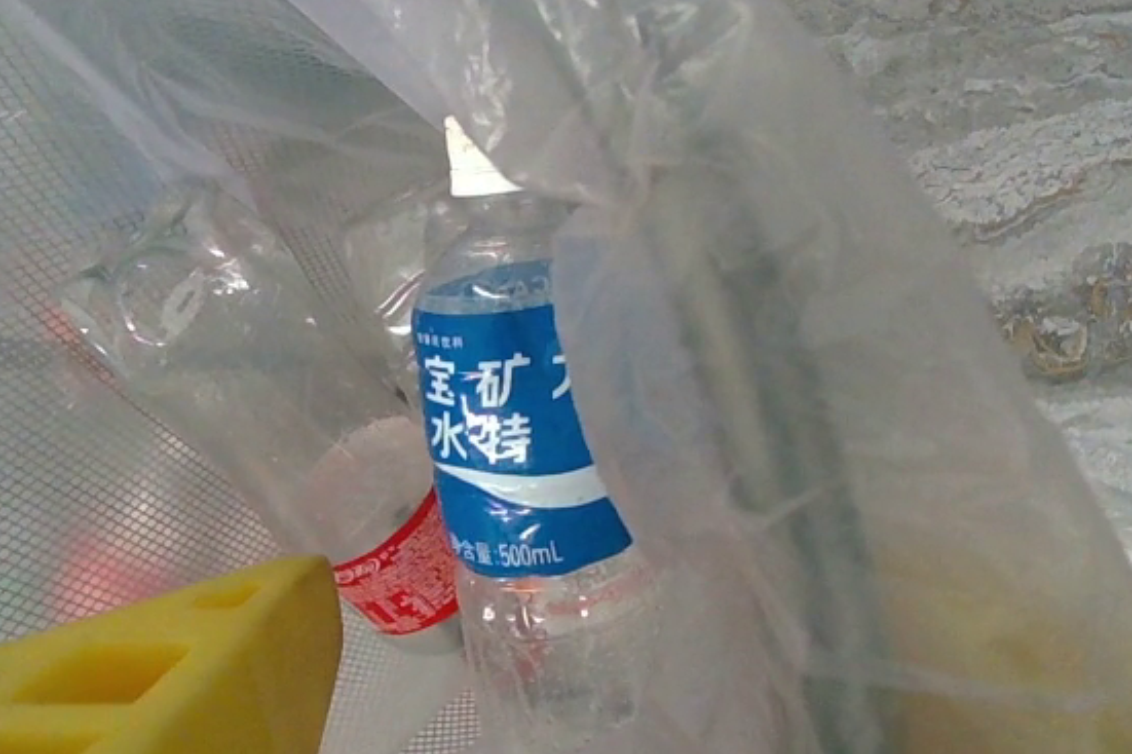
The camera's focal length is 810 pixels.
How far away does the blue-labelled bottle sit from the point where this was shot?
12.9 cm
How far away does the blue label sit from the point where this was shot?
12.7 cm
How long is the blue label, as best you can tell?
4.4 cm
Measure the blue-labelled bottle at pixel <557, 588> to the blue label at pixel <524, 506>, straight line.
1.5 cm
